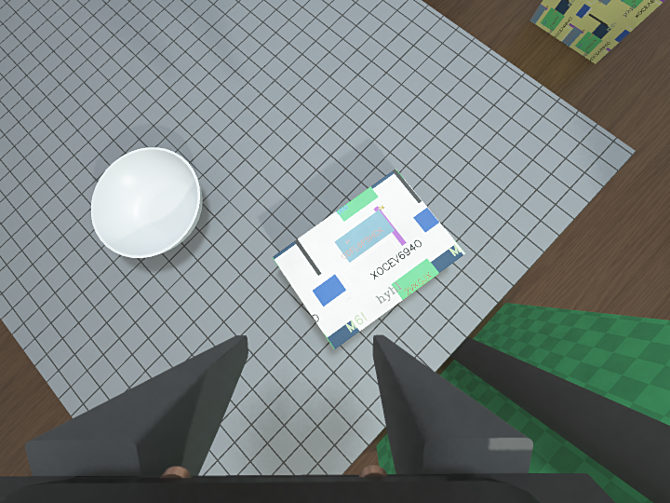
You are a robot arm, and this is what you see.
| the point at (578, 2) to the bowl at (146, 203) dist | 174cm |
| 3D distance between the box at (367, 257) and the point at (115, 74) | 49cm |
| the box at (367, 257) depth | 28cm |
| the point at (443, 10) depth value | 123cm |
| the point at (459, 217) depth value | 33cm |
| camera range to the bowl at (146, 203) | 35cm |
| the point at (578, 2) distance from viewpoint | 104cm |
